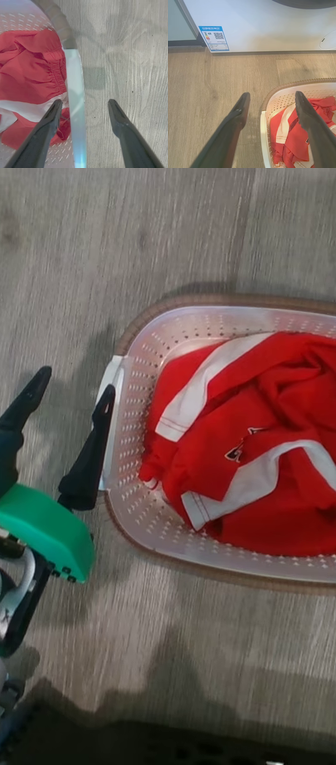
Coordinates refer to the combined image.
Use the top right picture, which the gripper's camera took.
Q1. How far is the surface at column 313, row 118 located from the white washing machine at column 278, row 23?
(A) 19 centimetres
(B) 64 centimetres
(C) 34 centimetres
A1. (C)

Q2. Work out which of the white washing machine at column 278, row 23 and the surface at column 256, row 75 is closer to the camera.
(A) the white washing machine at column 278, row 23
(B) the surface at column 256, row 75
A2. (A)

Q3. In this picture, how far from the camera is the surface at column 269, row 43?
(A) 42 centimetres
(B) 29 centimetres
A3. (A)

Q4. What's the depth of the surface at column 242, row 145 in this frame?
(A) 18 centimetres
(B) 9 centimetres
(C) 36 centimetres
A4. (C)

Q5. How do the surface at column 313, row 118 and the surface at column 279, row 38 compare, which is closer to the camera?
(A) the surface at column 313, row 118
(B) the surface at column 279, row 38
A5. (A)

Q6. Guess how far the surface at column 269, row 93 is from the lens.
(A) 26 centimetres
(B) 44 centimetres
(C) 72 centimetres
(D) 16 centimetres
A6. (A)

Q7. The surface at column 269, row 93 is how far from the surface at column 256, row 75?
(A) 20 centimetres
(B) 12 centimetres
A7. (A)

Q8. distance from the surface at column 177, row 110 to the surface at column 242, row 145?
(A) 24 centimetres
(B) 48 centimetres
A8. (A)

